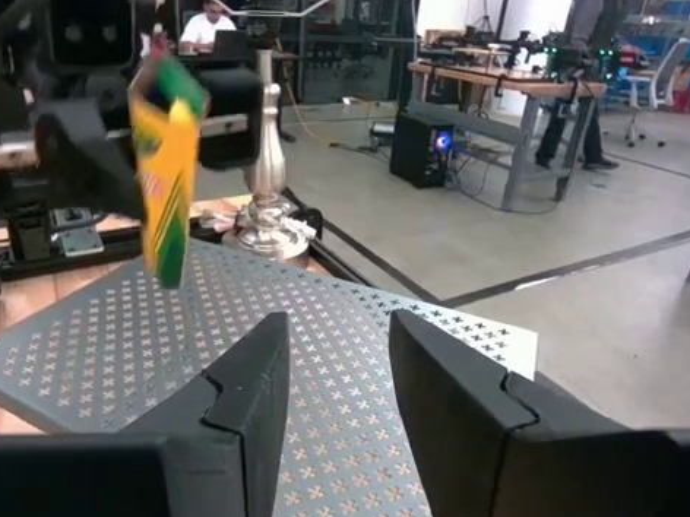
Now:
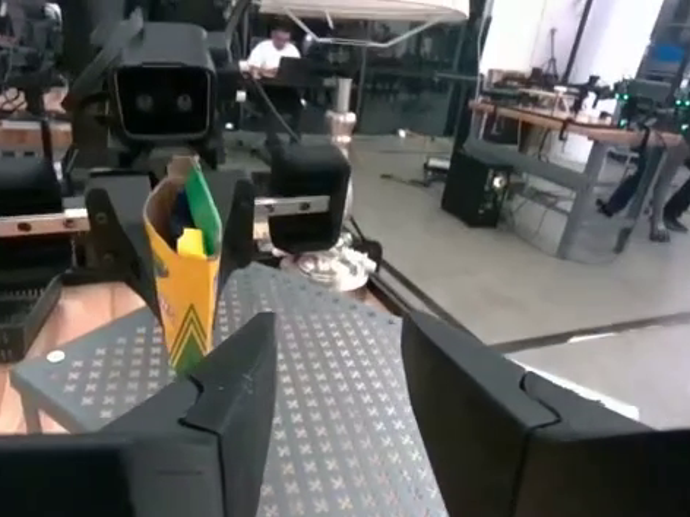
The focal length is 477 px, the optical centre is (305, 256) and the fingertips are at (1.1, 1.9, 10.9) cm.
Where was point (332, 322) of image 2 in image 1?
[281, 291]
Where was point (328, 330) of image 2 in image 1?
[277, 300]
